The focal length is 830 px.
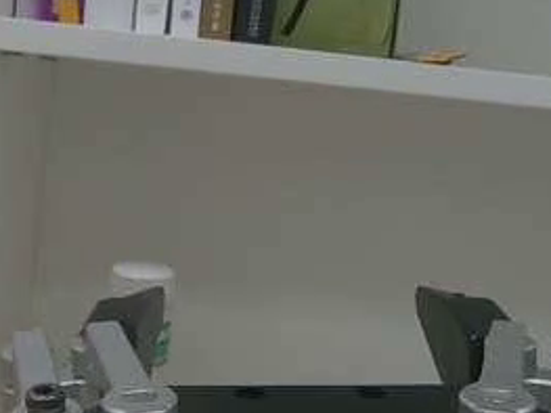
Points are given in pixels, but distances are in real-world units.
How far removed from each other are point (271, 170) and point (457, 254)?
0.183 m

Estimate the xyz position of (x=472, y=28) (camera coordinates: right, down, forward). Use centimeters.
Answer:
(17.1, -15.6, 71.3)

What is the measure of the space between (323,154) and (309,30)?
161 millimetres

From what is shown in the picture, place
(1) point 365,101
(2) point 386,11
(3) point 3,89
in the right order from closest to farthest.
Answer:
(3) point 3,89, (2) point 386,11, (1) point 365,101

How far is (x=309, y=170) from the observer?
0.717 meters

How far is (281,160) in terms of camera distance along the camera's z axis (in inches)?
28.09

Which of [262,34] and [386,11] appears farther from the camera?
[386,11]

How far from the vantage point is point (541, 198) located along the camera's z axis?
2.445ft

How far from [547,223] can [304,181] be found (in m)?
0.223

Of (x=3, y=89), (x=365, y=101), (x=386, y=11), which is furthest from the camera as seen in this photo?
(x=365, y=101)

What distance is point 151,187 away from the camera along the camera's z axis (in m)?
0.704

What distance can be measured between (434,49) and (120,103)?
27.5cm

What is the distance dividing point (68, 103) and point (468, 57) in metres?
0.346

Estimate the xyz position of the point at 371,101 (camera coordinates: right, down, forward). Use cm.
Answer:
(8.2, -9.1, 70.8)

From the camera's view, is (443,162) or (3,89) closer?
(3,89)

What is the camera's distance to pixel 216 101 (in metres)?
0.699

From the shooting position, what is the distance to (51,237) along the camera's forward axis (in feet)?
2.301

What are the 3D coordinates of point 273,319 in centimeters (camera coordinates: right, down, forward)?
(-0.2, 9.7, 73.5)

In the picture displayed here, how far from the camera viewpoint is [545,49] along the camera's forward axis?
723 millimetres

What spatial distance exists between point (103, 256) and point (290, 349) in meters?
0.182

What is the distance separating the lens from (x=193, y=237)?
28.16 inches

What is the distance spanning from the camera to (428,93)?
475 millimetres
